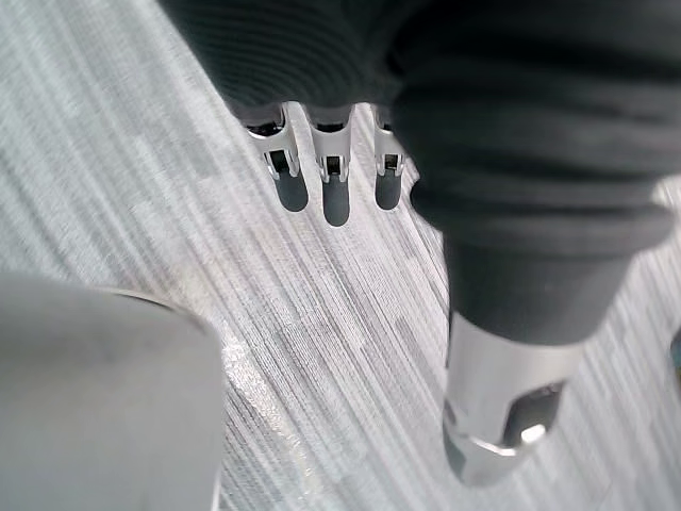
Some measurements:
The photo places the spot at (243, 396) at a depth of 514 mm.
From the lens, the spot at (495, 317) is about 66 mm away.
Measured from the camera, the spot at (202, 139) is 521 mm away.
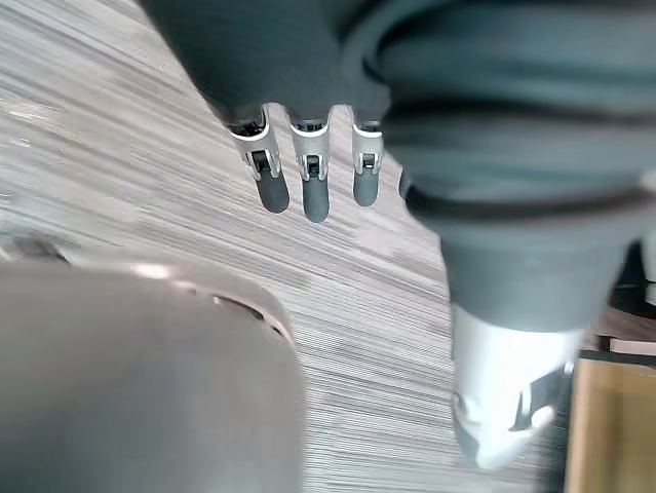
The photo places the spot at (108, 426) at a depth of 136 mm.
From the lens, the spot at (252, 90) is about 77 mm away.
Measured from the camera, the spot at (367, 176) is 161 mm away.
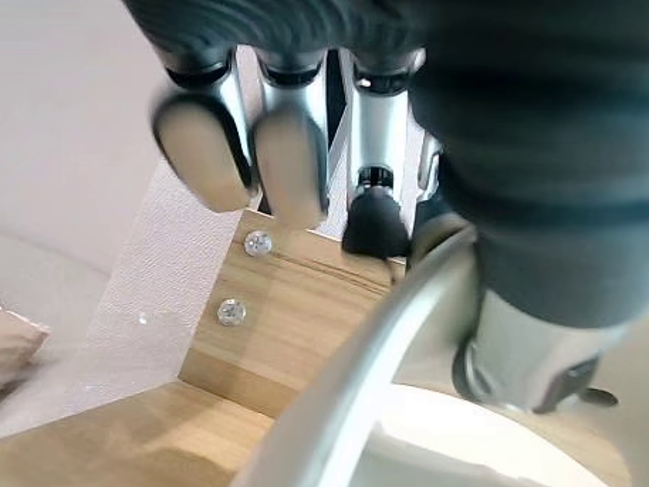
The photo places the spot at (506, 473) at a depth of 129 mm.
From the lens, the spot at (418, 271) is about 81 mm away.
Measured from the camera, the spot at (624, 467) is 138 mm away.
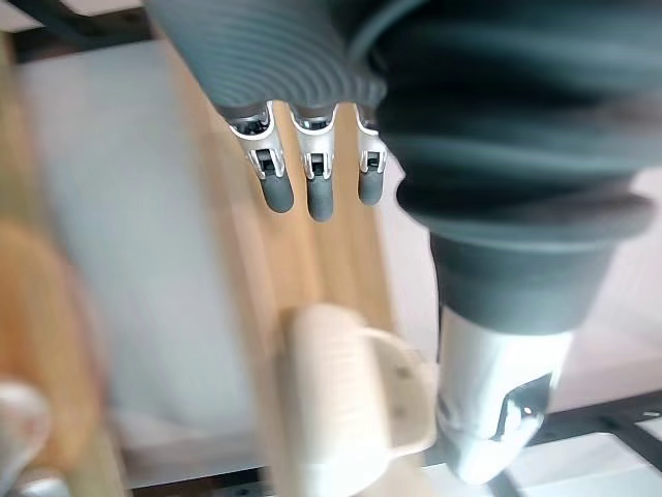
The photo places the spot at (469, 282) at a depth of 61 mm.
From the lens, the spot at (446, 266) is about 65 mm away.
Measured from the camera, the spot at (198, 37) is 61 mm away.
